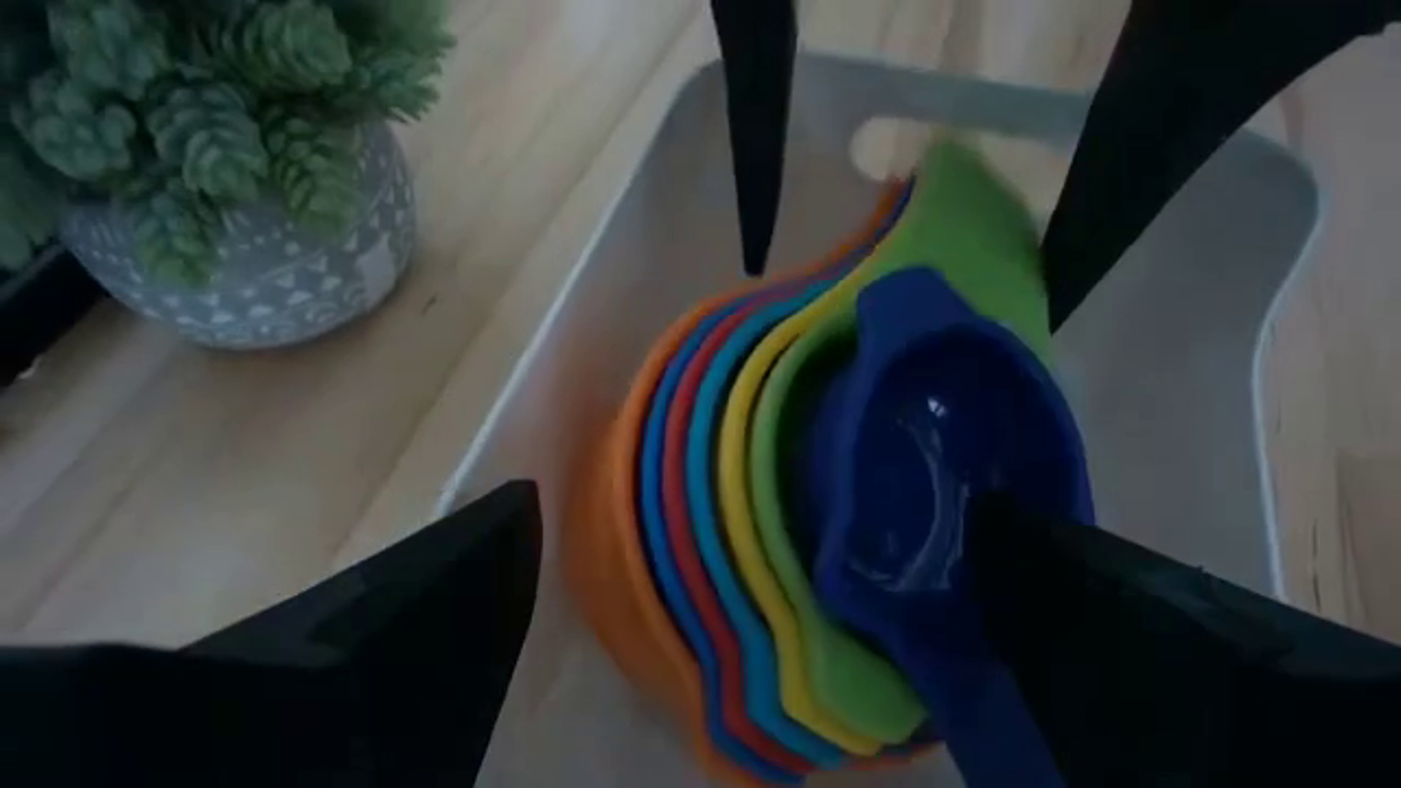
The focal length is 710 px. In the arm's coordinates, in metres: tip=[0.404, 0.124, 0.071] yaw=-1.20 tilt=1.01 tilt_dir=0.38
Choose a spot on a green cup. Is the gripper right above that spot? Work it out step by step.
Green cup: at (977, 241)
Going straight down, the gripper lands at: (770, 524)
Error right in the image ≈ 0.038 m
Error up in the image ≈ 0.046 m
Image right, in the arm's axes = (cos(yaw), sin(yaw)) = (cos(-1.20), sin(-1.20)) = (0.362, -0.932)
Image up, in the arm's axes = (-sin(yaw), cos(yaw)) = (0.932, 0.362)
Move = error right × image right + error up × image up = 0.038 × (0.362, -0.932) + 0.046 × (0.932, 0.362) = (0.057, -0.019) m
Goal = tip + move = (0.404, 0.124) + (0.057, -0.019) = (0.461, 0.105) m
Length of the move = √(0.057² + (-0.019)²) = 0.060 m
Lined up (within 0.02 m)? 0.060 ≥ 0.02, so no
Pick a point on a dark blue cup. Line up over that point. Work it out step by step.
Dark blue cup: at (942, 487)
Going straight down, the gripper lands at: (770, 524)
Error right in the image ≈ 0.026 m
Error up in the image ≈ 0.004 m
Image right, in the arm's axes = (cos(yaw), sin(yaw)) = (cos(-1.20), sin(-1.20)) = (0.362, -0.932)
Image up, in the arm's axes = (-sin(yaw), cos(yaw)) = (0.932, 0.362)
Move = error right × image right + error up × image up = 0.026 × (0.362, -0.932) + 0.004 × (0.932, 0.362) = (0.013, -0.023) m
Goal = tip + move = (0.404, 0.124) + (0.013, -0.023) = (0.417, 0.101) m
Length of the move = √(0.013² + (-0.023)²) = 0.026 m
Lined up already (within 0.02 m)? 0.026 ≥ 0.02, so no
